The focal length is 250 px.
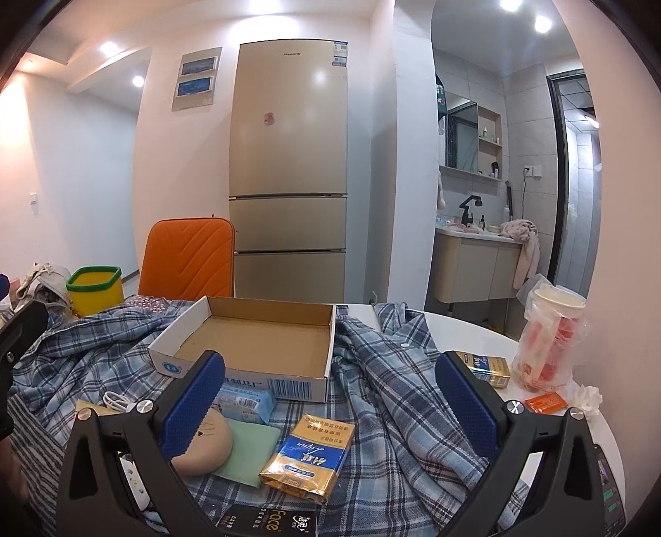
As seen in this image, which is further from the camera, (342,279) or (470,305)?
(470,305)

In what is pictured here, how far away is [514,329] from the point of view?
5.314 ft

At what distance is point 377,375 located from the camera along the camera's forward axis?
27.1 centimetres

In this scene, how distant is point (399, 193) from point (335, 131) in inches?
16.96

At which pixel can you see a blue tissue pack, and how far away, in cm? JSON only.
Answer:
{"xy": [243, 399], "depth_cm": 22.7}

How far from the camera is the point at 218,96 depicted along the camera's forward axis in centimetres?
123.6

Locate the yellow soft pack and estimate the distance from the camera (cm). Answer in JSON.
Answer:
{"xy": [308, 459], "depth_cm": 16.8}

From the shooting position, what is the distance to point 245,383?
0.26m

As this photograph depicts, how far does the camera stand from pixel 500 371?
27.1 cm

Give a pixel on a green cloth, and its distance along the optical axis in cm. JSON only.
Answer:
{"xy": [247, 452], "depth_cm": 18.1}

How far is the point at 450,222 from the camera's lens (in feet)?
5.23

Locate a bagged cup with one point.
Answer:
(551, 338)

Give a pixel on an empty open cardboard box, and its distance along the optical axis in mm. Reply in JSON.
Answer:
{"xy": [255, 342], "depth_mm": 371}

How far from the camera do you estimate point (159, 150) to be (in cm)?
129.2

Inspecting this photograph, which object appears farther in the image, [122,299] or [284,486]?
[122,299]

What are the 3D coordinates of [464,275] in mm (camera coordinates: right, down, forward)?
(782, -19, 1337)

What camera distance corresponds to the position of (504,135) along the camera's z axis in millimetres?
1466

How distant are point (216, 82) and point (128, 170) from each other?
2.18m

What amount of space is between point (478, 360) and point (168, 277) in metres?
0.74

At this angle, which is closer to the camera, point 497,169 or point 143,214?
point 143,214

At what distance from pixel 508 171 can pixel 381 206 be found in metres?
1.30

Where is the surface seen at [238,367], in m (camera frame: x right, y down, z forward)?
(-0.123, 0.119, 0.310)

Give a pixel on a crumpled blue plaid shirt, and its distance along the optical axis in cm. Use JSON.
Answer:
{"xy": [383, 371], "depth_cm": 27.2}
